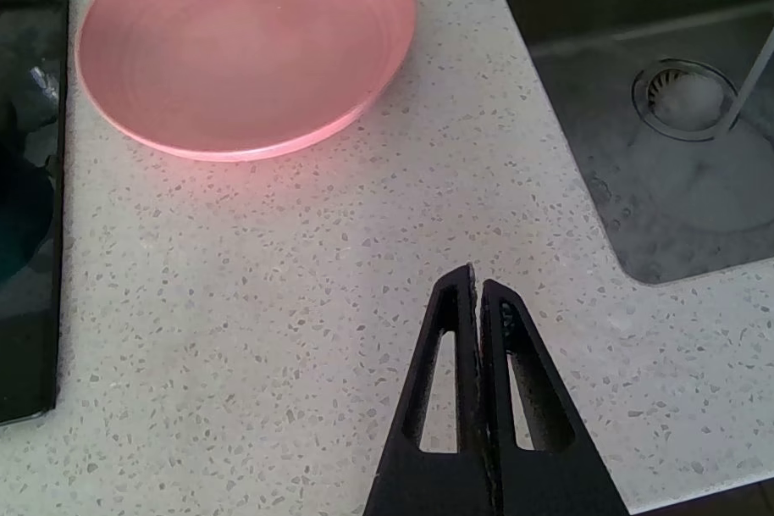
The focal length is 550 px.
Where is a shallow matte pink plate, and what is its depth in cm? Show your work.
Pixel: (227, 79)
Edges: (81, 80), (389, 80)
Size in the image = 389 - 81 = 308 px
Actual size ~ 17.3 cm
Distance = focal length * actual size / size in the image = 550 * 17.3 / 308 = 30.9 cm
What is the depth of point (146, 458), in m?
0.254
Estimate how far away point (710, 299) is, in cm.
27.5
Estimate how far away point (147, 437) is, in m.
0.258
